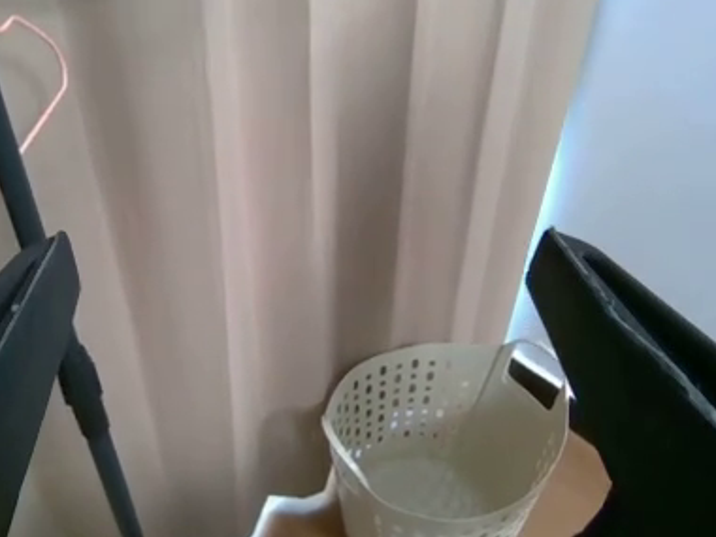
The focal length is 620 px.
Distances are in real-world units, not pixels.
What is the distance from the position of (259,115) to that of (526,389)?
75.5cm

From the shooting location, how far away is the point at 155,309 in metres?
0.827

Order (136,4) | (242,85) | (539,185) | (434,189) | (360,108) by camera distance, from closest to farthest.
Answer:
(136,4)
(242,85)
(360,108)
(434,189)
(539,185)

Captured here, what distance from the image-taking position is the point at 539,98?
3.759 feet

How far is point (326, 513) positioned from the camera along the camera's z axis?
4.278 ft

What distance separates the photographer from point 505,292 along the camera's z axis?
4.709 feet

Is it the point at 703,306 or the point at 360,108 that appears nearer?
the point at 360,108

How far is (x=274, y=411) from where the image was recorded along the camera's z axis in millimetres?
1124

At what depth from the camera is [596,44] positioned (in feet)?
3.702

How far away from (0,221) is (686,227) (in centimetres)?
107.6

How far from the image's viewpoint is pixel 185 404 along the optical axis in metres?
0.948

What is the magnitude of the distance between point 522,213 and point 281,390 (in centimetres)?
60.4

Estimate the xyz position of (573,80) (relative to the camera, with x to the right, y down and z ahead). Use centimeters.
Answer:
(37.1, -33.0, 115.1)

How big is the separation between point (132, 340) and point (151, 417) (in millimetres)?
175

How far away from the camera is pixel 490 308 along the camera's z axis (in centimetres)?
144.7

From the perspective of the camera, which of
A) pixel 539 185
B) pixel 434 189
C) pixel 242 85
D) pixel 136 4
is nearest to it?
pixel 136 4

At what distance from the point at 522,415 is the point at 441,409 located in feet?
0.594

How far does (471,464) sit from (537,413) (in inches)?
9.30

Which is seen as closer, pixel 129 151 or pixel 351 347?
pixel 129 151

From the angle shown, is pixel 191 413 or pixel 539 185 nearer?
pixel 191 413

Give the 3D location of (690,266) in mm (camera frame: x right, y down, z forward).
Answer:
(569, -3, 1166)

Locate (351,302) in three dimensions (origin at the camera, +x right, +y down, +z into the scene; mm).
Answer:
(-15, 59, 1088)

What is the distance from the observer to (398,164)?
3.213ft
